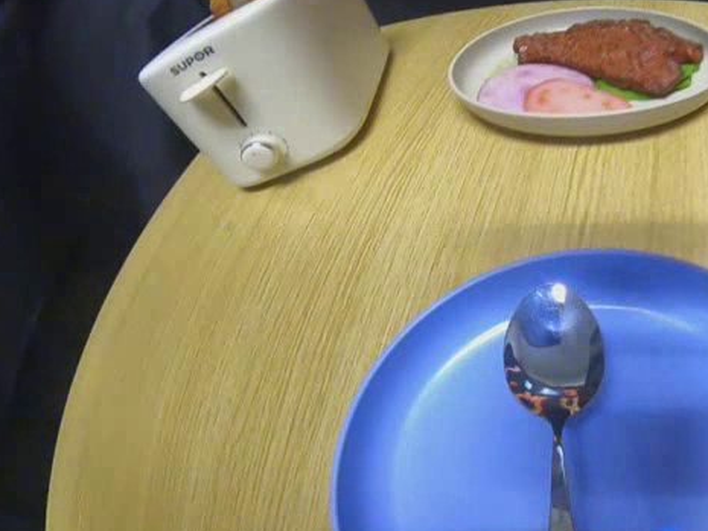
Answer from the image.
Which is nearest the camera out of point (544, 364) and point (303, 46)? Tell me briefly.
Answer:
Point (544, 364), by the look of it.
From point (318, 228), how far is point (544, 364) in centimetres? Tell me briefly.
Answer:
21.7 cm
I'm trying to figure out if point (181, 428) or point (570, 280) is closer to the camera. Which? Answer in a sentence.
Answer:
I'd say point (570, 280).
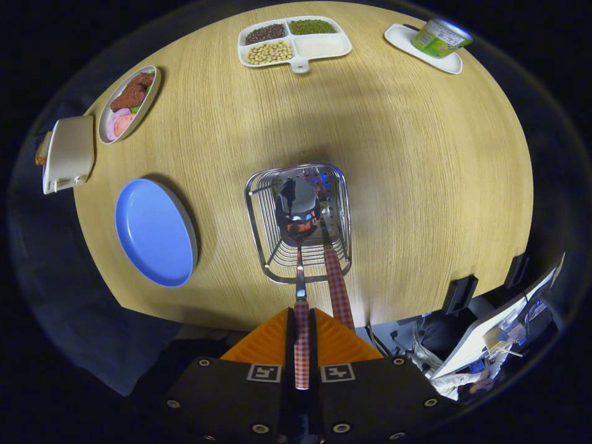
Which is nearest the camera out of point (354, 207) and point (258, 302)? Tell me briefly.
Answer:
Point (354, 207), by the look of it.
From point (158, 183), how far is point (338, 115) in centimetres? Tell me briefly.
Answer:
27.1 cm
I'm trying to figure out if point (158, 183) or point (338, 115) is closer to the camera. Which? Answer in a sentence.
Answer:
I'd say point (338, 115).
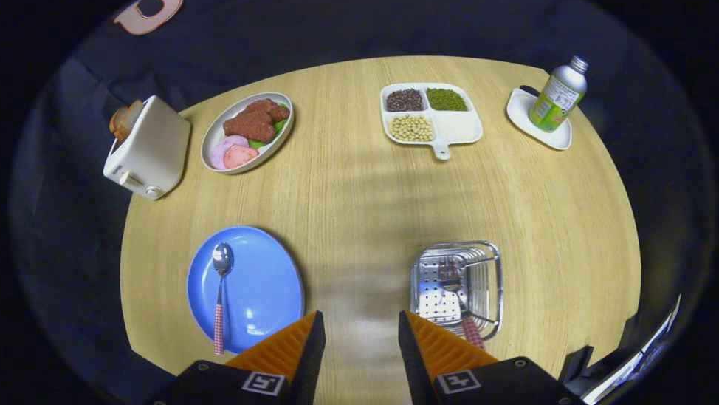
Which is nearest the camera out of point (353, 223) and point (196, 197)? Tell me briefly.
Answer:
Point (353, 223), by the look of it.
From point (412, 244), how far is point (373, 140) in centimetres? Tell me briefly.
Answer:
19.1 cm
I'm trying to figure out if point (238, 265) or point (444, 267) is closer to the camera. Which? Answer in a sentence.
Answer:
I'd say point (444, 267).
